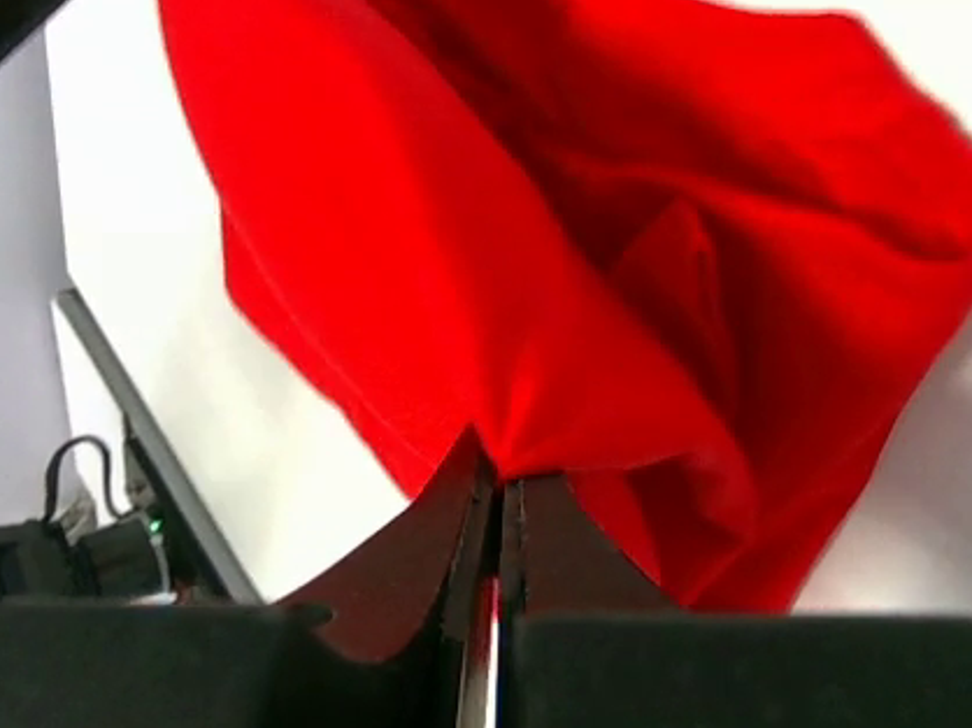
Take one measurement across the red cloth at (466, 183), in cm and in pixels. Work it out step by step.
Real span ≈ 18.3 cm
Edge pixels: (168, 52), (918, 381)
Span in pixels = √((918 − 168)² + (381 − 52)²) = 819 px
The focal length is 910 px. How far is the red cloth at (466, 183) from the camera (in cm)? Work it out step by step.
Depth = focal length × real span / span in pixels = 910 × 18.3 / 819 = 20.3 cm
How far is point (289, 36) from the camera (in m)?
0.186
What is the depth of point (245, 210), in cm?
19.3
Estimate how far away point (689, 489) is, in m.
0.173
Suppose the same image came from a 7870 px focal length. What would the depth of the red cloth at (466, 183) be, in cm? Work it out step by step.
Depth = focal length × real span / span in pixels = 7870 × 18.3 / 819 = 175.8 cm
